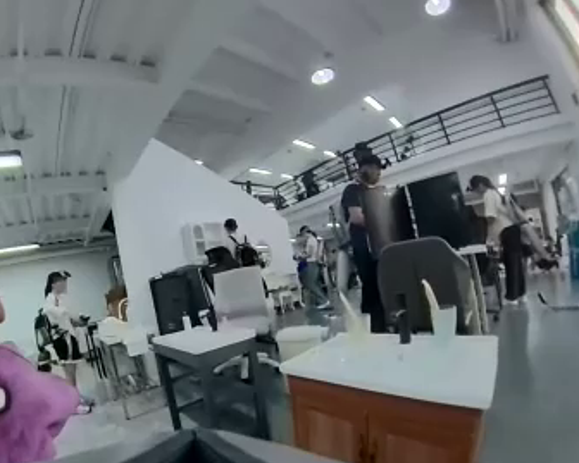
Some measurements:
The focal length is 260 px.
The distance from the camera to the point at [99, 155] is 2.6 m.
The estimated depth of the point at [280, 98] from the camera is 7.5 m.
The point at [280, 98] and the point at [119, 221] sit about 6.3 m from each other.
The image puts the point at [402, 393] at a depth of 0.5 m.
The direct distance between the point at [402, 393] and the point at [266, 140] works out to 8.2 m.
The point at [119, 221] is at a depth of 2.7 m.
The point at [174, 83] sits 1.8 m from the camera.
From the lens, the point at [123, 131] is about 2.3 m away.
